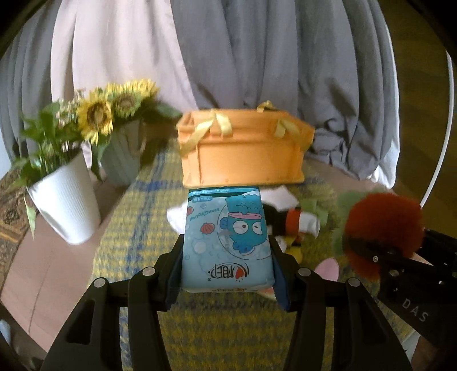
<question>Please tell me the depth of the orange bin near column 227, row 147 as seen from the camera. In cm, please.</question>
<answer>The orange bin near column 227, row 147 sits about 34.0 centimetres away.</answer>
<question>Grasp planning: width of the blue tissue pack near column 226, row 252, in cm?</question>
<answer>Best guess: 5.0 centimetres.</answer>
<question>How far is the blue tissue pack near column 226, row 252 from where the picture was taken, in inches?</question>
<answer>The camera is 3.7 inches from the blue tissue pack near column 226, row 252.</answer>
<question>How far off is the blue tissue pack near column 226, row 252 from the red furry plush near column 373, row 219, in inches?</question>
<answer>Best guess: 4.6 inches.</answer>
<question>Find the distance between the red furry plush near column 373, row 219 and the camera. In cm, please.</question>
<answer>Looks like 10.1 centimetres.</answer>
